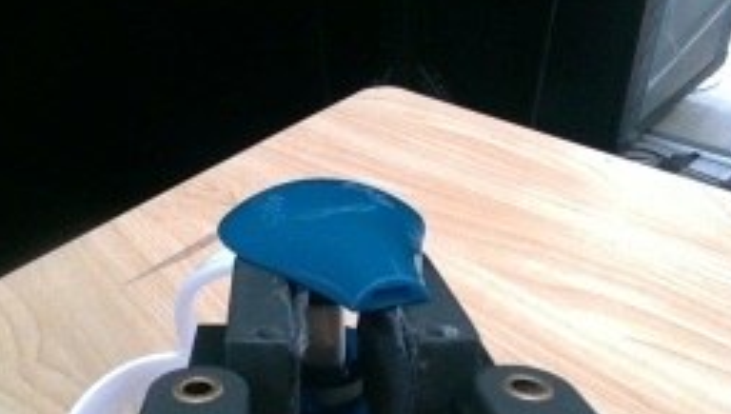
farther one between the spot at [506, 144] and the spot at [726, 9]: The spot at [726, 9]
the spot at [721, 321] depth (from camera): 30.6 centimetres
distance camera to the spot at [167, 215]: 41.0 centimetres
